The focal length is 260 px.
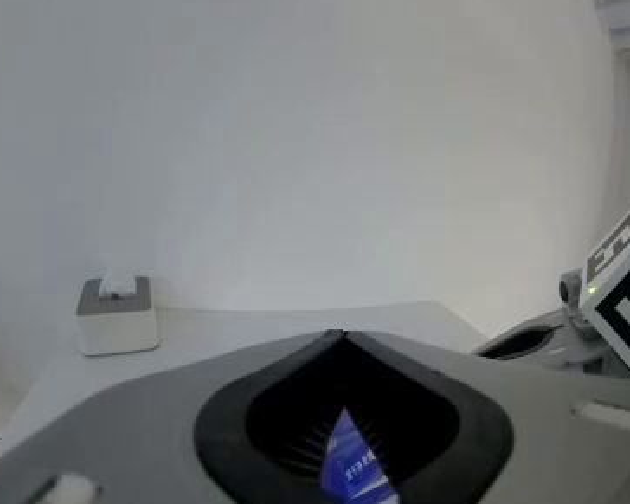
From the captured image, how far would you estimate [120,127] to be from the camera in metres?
0.338

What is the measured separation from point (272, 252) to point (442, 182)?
39.4 cm

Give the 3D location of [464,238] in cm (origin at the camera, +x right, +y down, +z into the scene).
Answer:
(37.7, -2.6, 60.1)

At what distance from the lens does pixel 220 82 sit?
353 mm

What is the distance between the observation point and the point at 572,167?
65.9cm

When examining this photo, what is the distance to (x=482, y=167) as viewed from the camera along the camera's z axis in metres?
0.540

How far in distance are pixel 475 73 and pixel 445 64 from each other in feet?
0.310

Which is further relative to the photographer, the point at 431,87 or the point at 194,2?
the point at 431,87

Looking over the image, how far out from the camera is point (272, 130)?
0.404 m

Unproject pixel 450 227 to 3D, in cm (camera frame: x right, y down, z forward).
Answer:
(32.5, -5.1, 57.6)

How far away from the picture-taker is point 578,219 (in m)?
0.770

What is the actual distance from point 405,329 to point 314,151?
401 mm

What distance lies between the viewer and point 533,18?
418 millimetres

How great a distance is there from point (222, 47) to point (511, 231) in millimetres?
844

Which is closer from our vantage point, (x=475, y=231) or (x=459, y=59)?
(x=459, y=59)

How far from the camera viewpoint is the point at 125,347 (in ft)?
1.116

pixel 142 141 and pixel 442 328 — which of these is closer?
pixel 142 141
